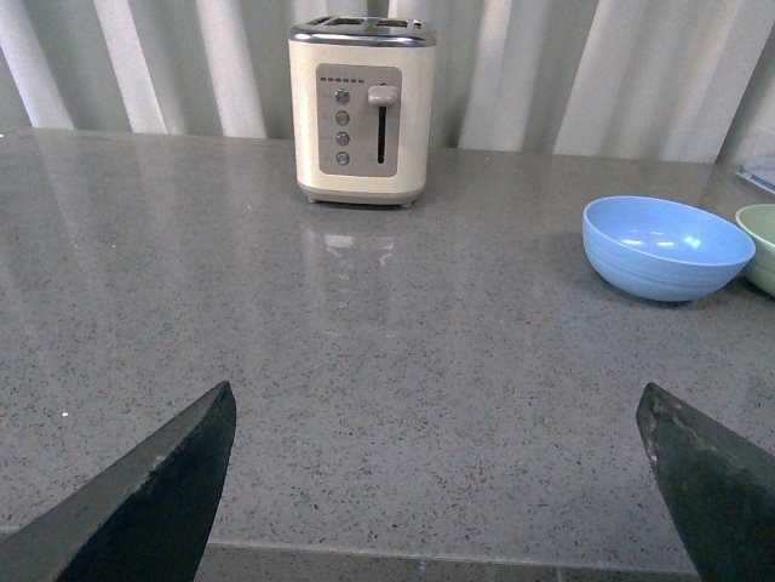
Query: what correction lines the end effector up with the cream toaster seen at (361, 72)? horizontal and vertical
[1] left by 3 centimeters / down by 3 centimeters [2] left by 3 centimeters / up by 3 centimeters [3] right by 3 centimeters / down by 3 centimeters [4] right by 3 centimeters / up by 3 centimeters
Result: 2
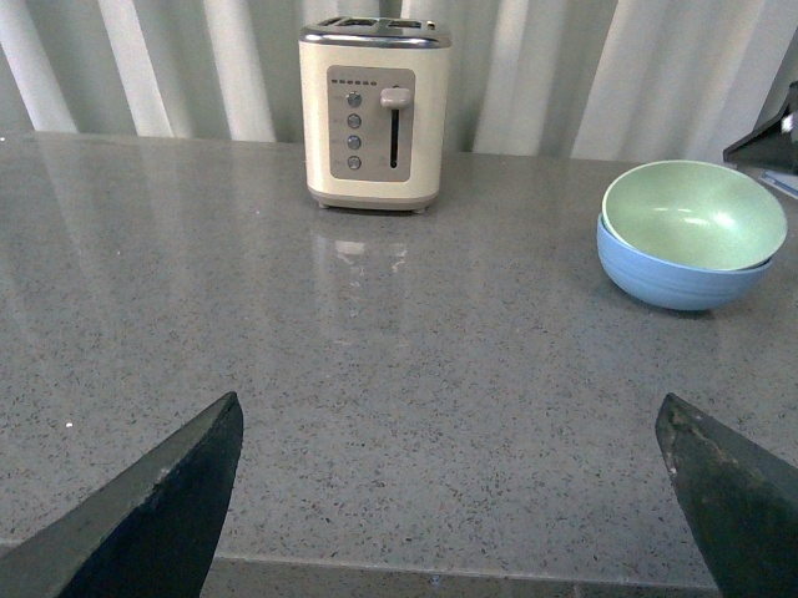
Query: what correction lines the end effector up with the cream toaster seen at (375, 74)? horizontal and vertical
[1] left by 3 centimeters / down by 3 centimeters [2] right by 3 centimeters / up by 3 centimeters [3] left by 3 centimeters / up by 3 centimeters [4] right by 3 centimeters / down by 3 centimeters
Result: 3
